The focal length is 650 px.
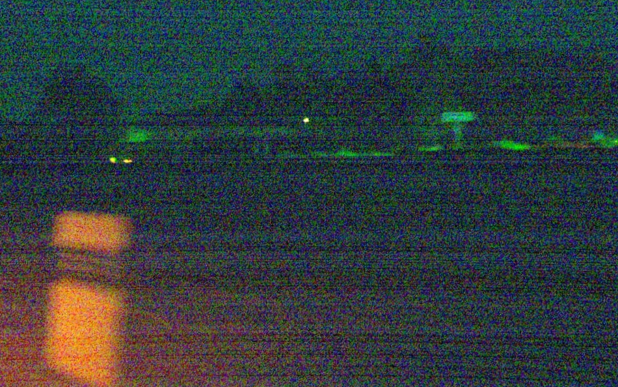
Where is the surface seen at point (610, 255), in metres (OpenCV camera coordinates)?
(3.94, 0.78, 8.62)

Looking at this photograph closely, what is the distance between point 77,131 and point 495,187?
5154 centimetres

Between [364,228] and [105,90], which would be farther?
[105,90]

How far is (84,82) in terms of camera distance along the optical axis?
77.4m

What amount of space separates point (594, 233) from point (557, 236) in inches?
24.6

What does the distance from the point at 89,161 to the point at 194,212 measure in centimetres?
5034

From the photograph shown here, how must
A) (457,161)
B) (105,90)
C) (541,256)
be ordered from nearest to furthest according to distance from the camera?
(541,256) → (457,161) → (105,90)

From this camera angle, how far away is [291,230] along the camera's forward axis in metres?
12.6

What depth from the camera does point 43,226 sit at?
46.5 feet

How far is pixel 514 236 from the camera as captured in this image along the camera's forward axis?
426 inches

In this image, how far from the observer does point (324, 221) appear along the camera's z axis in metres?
14.1

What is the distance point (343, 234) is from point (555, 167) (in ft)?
84.5

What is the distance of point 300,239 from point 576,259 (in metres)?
4.53

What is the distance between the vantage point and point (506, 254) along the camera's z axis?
29.8ft

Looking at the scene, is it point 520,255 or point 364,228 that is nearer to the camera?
point 520,255

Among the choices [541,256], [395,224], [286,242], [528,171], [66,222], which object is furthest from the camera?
[528,171]

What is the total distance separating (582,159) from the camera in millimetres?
32795

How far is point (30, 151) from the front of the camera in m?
59.6

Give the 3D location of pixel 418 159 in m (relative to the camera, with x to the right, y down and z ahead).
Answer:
(7.82, -2.40, 46.28)

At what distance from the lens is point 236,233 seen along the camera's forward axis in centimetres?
1224

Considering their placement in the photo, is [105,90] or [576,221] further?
[105,90]

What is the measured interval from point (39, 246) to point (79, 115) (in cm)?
6687

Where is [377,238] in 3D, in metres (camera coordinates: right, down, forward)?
(1.14, 0.72, 10.84)
